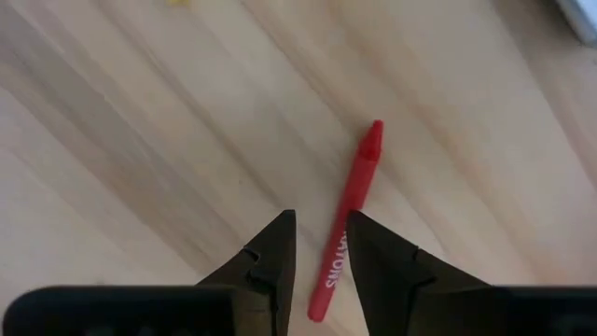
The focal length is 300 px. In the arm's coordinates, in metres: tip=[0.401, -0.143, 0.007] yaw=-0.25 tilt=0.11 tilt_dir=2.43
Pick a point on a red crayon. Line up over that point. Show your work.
Red crayon: pixel (366, 161)
Spot straight below the gripper: (325, 212)
Offset right in the image ≈ 0.013 m
Offset up in the image ≈ 0.021 m
Image right, in the arm's axes = (cos(yaw), sin(yaw)) = (cos(-0.25), sin(-0.25)) = (0.969, -0.247)
Image up, in the arm's axes = (-sin(yaw), cos(yaw)) = (0.247, 0.969)
Move = offset right × image right + offset up × image up = 0.013 × (0.969, -0.247) + 0.021 × (0.247, 0.969) = (0.018, 0.017) m
Goal = tip + move = (0.401, -0.143) + (0.018, 0.017) = (0.419, -0.126) m
Length of the move = √(0.018² + 0.017²) = 0.025 m
Lined up before the move (within 0.02 m)? 0.025 ≥ 0.02, so no
